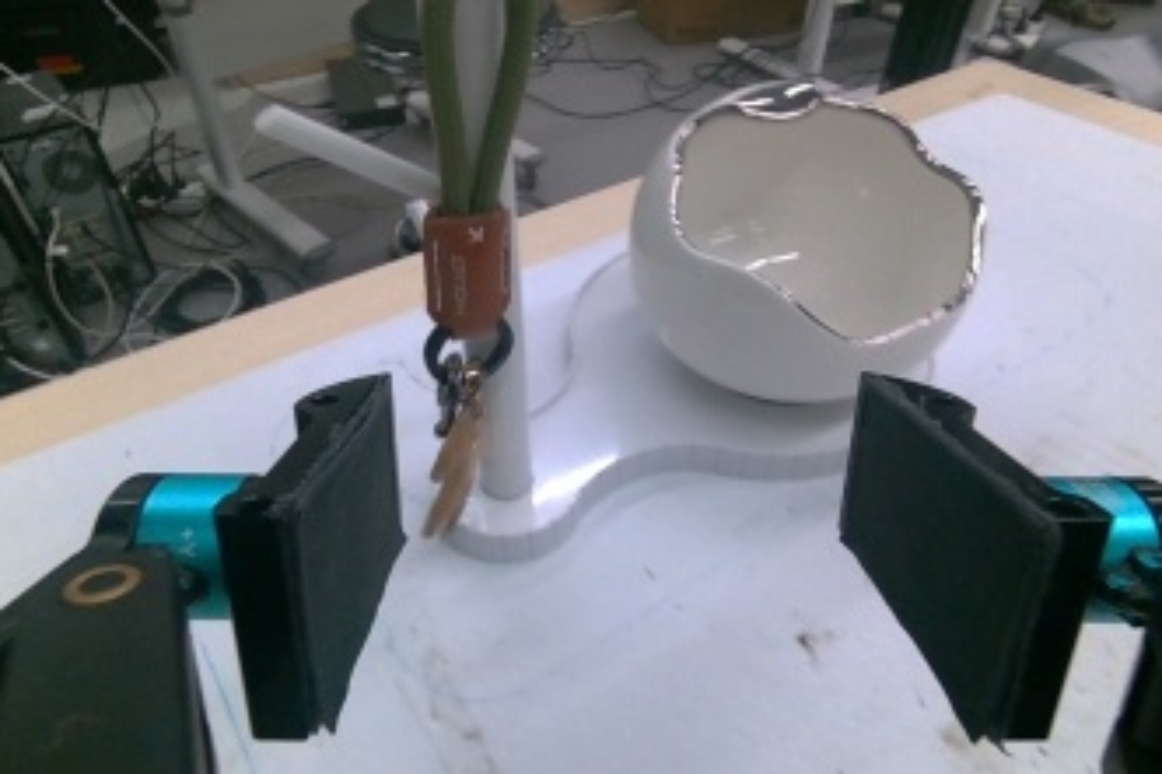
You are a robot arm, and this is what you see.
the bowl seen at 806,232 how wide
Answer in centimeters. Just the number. 12.4
